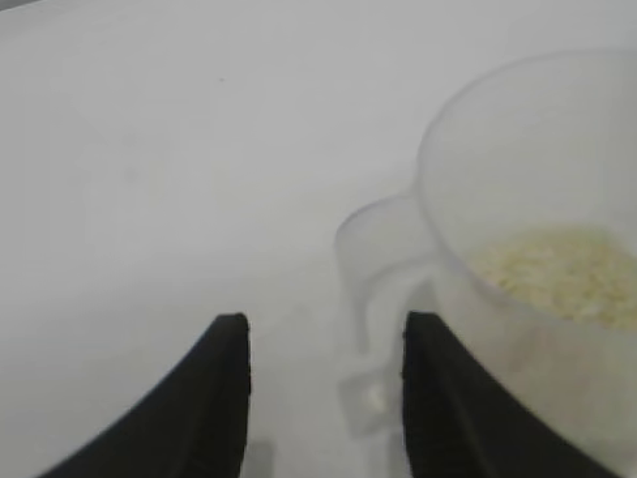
Distance of the surface at x=76, y=334 from the lens, in cm?

Depth: 23 cm.

I want to know how far the surface at x=307, y=85 is from the surface at x=319, y=363. I need it in cm.

About 13 cm apart.

Tell me the distance from the viewpoint to the surface at x=564, y=460. I need it in cm.

It's 8 cm away.

